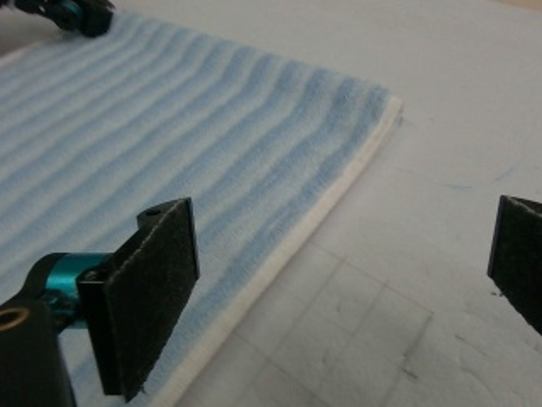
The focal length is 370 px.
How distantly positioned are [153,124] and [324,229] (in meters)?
0.122

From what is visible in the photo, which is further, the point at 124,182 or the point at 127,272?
the point at 124,182

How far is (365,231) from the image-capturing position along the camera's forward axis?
0.512 ft

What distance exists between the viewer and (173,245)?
0.302 ft

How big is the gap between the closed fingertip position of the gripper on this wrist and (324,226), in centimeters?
5.0

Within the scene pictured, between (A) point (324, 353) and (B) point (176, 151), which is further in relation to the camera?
(B) point (176, 151)

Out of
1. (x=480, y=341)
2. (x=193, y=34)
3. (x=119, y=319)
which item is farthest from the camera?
(x=193, y=34)

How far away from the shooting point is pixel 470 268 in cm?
13.9

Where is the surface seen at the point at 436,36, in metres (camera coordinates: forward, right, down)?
(0.248, 0.116, -0.117)

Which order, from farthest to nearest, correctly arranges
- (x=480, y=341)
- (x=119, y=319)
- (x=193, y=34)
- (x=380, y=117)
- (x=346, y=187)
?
(x=193, y=34) → (x=380, y=117) → (x=346, y=187) → (x=480, y=341) → (x=119, y=319)

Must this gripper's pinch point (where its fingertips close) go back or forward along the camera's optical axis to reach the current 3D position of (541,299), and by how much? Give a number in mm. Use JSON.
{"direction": "back", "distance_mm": 35}

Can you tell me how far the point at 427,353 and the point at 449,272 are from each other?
0.113 ft

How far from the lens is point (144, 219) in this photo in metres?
0.091

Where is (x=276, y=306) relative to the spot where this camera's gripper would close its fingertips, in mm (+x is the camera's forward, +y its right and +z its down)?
(30, -17, 33)

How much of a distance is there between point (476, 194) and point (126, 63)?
0.243 m

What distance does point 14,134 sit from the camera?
0.751 feet

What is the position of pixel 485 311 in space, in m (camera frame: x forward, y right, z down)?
(0.128, 0.079, 0.039)

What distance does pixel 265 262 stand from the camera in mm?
153

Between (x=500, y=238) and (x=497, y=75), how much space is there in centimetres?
17.0

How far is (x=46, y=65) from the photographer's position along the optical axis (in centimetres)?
27.9

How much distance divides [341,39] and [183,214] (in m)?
0.211

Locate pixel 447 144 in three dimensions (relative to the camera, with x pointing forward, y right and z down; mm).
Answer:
(182, 91, -30)

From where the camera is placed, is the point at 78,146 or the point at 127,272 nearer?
the point at 127,272

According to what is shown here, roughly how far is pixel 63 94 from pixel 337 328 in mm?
231

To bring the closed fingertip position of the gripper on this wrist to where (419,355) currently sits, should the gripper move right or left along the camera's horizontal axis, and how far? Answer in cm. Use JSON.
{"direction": "right", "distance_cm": 3.2}

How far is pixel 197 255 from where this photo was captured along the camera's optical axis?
0.111 metres

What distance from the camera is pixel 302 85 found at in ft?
0.741
